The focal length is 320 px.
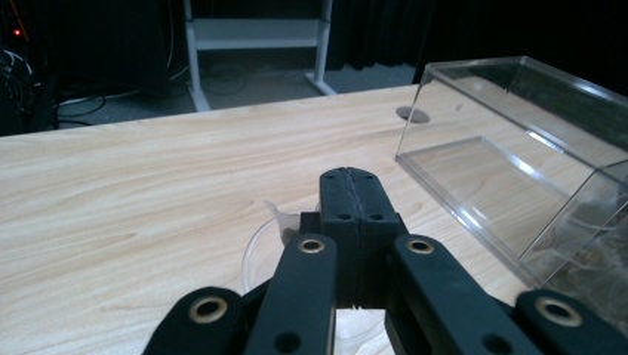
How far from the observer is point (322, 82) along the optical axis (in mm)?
1926

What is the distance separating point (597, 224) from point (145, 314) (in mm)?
297

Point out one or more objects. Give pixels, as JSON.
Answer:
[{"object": "clear cup", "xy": [268, 247]}]

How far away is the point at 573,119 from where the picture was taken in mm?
332

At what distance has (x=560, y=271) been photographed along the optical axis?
0.783 ft

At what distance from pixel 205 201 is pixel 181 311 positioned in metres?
0.241

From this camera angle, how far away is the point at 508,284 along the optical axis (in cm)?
25.7

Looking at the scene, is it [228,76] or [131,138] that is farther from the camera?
[228,76]

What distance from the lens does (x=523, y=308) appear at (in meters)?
0.056

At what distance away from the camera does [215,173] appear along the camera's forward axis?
0.314m

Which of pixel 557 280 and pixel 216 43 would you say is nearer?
pixel 557 280

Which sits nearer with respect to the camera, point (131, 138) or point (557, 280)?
point (557, 280)

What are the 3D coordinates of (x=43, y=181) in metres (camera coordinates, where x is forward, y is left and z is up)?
(0.280, 0.237, -0.003)

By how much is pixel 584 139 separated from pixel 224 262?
0.371 metres

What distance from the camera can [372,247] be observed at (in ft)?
0.271

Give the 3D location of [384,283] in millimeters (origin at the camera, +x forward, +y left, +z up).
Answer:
(83, -18, -27)

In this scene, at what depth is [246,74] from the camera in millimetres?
1943

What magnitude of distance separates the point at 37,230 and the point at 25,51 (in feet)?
5.326
